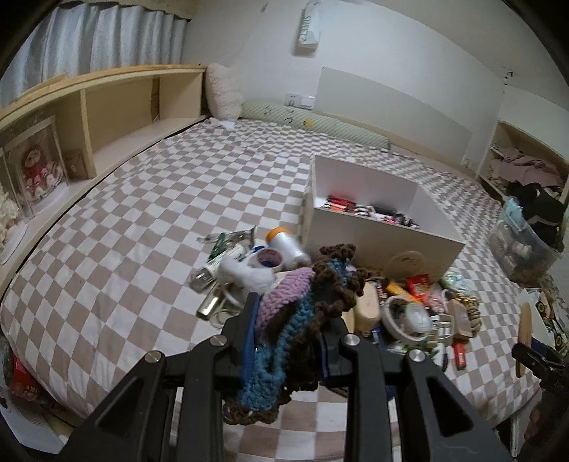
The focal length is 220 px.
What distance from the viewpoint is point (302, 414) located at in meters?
0.19

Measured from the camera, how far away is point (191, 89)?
799 mm

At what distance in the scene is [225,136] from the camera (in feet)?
2.58

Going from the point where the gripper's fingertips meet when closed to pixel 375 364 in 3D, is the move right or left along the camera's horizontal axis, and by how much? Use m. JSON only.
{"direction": "right", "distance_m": 0.031}

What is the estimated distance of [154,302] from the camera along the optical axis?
0.25 metres

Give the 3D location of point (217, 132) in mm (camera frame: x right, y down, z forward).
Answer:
(-272, -468, 806)

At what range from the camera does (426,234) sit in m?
0.30

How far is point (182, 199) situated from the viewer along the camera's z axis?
44.5cm

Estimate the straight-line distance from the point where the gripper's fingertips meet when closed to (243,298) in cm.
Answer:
14.4

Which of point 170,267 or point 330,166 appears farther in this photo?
point 330,166

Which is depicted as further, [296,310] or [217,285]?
[217,285]

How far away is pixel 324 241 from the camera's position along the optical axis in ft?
1.11

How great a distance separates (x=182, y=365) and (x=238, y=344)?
0.02 metres

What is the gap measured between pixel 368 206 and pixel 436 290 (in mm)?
281

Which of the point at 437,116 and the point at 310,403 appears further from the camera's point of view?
the point at 437,116

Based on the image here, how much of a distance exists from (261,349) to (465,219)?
0.96m

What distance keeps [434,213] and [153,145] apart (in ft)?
2.88

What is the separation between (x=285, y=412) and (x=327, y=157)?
51.3 cm

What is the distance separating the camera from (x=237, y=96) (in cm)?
91.8

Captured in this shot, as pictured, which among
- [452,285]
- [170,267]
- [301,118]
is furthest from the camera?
[301,118]

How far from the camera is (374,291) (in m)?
0.29

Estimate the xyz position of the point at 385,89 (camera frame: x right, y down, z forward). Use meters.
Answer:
(0.625, -0.933, 0.971)

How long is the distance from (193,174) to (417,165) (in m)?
1.16

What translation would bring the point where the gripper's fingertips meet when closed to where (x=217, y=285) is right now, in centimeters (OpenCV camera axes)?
(-8.9, 2.4, 15.7)

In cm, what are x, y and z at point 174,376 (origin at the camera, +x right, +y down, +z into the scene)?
(-3.8, 4.7, 5.9)

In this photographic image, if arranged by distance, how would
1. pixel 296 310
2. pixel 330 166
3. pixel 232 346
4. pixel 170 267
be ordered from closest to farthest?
pixel 232 346, pixel 296 310, pixel 170 267, pixel 330 166

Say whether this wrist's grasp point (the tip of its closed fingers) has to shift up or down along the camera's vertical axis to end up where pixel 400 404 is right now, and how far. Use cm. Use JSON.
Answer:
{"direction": "down", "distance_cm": 2.1}
